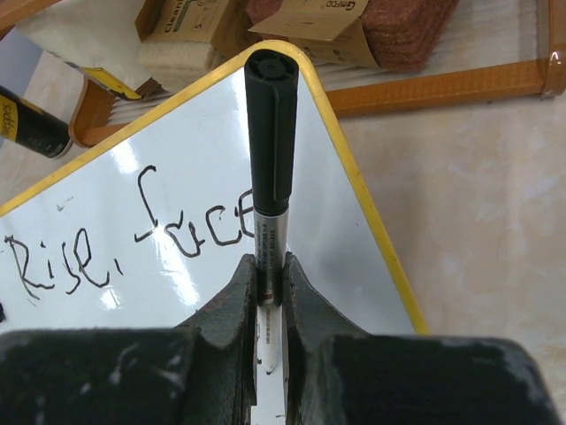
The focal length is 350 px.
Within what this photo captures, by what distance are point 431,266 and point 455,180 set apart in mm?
62

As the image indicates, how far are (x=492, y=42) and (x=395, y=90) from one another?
0.08 meters

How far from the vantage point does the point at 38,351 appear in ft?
0.11

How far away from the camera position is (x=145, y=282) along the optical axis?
201 mm

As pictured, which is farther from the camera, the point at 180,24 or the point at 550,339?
the point at 180,24

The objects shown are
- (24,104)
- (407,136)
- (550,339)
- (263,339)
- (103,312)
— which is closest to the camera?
(263,339)

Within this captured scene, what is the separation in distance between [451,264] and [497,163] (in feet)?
0.24

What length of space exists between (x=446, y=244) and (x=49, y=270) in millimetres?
258

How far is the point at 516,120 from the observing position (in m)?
0.23

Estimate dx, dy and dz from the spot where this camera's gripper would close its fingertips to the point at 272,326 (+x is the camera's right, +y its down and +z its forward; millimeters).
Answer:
(-1, 28, 2)

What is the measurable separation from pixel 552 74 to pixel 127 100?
1.330 feet

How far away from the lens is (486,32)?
25.6 cm

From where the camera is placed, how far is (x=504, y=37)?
249mm

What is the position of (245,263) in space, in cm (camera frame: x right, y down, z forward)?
(-1.5, 1.9, 13.8)

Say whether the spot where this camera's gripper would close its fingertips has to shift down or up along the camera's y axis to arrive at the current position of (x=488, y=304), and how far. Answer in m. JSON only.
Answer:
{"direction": "down", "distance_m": 0.033}

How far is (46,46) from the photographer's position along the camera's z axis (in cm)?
33.7

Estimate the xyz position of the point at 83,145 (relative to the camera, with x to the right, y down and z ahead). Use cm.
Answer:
(-25.0, -8.7, 43.0)

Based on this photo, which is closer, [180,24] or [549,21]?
[549,21]

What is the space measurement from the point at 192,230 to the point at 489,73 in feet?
0.70

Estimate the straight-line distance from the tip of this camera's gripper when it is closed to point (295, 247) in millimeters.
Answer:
24

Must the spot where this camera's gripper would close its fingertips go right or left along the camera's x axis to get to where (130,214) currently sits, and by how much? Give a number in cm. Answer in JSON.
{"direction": "left", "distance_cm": 8.2}

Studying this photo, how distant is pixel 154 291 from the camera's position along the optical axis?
201 mm

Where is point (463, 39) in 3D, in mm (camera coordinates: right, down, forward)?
(138, -134, 262)

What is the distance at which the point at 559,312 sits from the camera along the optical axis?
18.9 centimetres

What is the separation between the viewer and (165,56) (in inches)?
12.63

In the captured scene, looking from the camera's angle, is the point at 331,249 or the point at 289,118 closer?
the point at 289,118

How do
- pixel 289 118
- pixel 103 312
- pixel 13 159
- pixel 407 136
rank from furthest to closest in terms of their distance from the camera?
1. pixel 13 159
2. pixel 407 136
3. pixel 103 312
4. pixel 289 118
